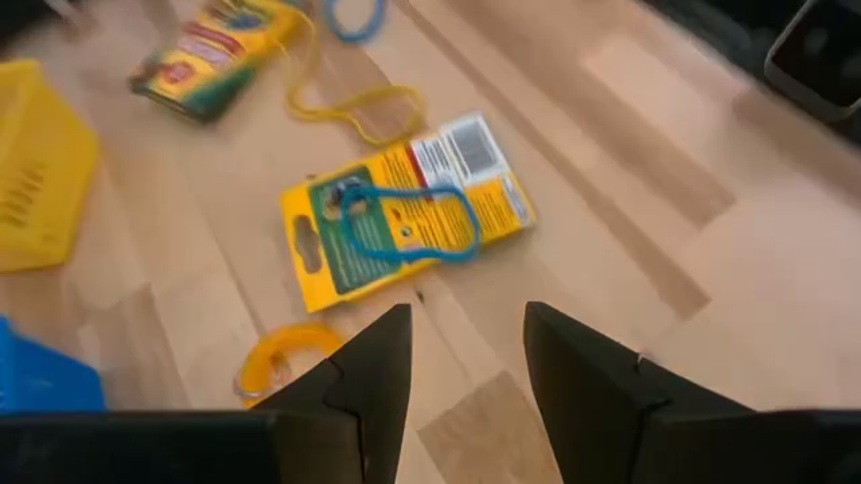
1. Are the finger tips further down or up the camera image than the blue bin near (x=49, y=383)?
up
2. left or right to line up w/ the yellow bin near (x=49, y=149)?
left
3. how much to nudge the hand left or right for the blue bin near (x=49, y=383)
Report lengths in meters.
0.173 m left
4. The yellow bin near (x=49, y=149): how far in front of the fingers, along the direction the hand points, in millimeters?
around 149 mm
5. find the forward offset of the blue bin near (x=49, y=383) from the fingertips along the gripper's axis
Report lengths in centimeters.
around 5.5 cm
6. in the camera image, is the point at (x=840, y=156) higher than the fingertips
yes
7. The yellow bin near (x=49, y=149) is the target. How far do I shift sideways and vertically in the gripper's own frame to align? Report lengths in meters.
0.227 m left / 0.024 m up
